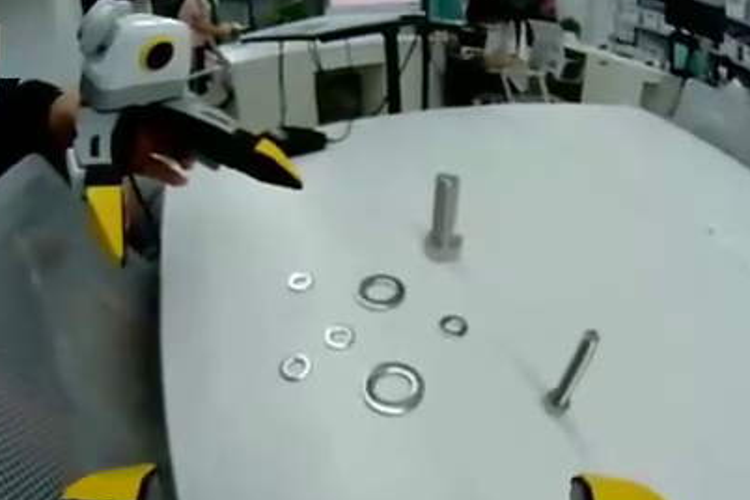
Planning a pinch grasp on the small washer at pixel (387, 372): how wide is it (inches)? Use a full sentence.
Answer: The physical width of the small washer at pixel (387, 372) comes out to 1.4 in.
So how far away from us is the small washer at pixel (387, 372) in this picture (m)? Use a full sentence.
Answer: The small washer at pixel (387, 372) is at a depth of 0.233 m.
